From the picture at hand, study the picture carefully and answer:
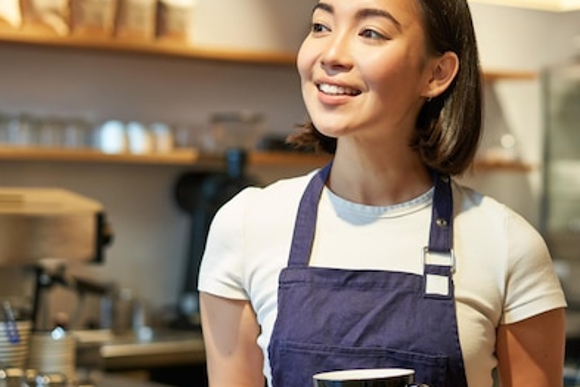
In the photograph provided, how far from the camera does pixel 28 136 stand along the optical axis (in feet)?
17.2

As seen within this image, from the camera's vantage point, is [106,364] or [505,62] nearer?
[106,364]

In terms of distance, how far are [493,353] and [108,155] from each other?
12.4 ft

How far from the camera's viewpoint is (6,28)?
5.14m

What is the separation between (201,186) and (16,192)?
231 cm

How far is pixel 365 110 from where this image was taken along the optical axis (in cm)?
166

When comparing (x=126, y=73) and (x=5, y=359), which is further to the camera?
(x=126, y=73)

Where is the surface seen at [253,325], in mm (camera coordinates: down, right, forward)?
(166, -46, 1768)

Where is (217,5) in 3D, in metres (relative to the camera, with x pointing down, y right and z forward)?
(-0.80, -0.31, 5.99)

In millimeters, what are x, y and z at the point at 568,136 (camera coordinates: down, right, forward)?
(-284, 1396, 7005)

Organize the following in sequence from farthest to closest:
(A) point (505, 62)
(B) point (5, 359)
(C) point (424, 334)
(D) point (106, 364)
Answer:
(A) point (505, 62), (D) point (106, 364), (B) point (5, 359), (C) point (424, 334)

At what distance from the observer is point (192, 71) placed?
595cm

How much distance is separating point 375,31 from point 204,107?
4355 mm

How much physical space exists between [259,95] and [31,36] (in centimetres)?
126

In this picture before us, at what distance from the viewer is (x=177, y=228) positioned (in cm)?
595

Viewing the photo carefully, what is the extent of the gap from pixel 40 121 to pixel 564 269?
294 centimetres

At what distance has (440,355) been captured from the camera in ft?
5.45

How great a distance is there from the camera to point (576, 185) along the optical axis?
7.04 meters

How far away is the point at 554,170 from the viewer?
706 centimetres

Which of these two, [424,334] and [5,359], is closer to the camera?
[424,334]

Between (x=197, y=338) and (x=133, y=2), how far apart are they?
1321 millimetres

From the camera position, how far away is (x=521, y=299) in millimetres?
1691

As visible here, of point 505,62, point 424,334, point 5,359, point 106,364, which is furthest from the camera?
point 505,62
